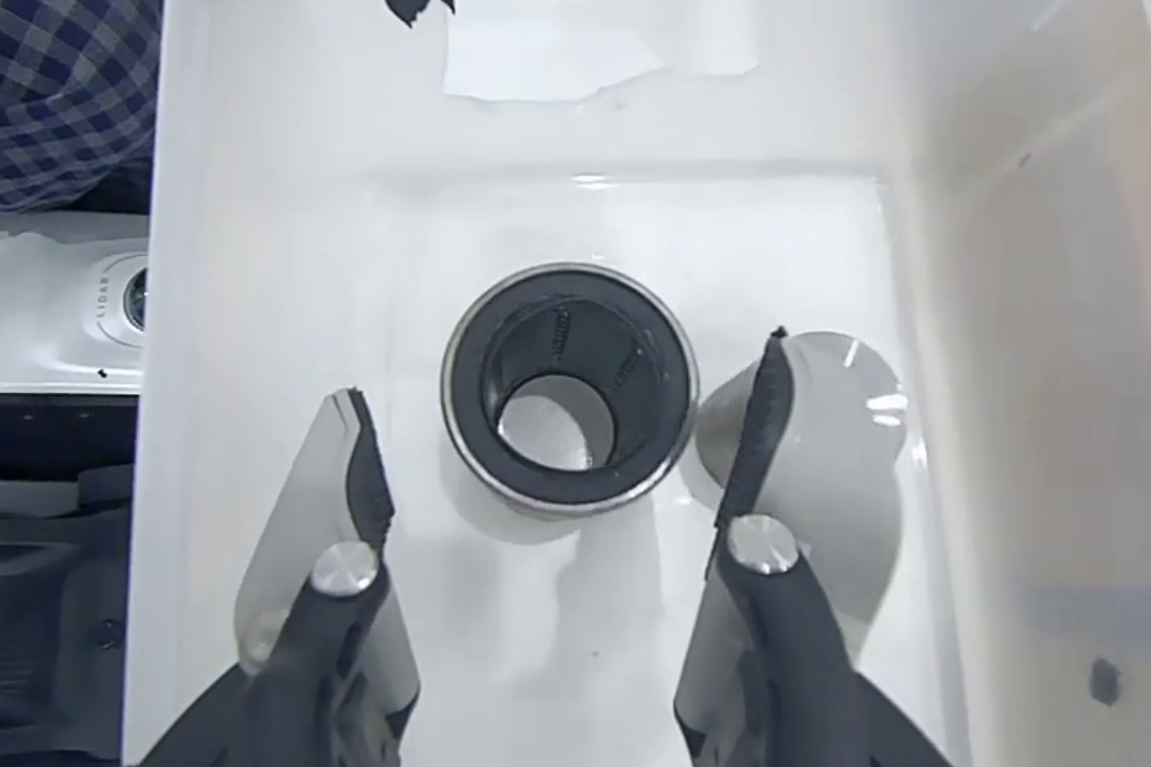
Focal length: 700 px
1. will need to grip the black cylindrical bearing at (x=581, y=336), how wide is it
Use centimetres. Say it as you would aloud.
Five centimetres
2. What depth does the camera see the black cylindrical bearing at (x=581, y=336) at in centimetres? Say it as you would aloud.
Sixteen centimetres
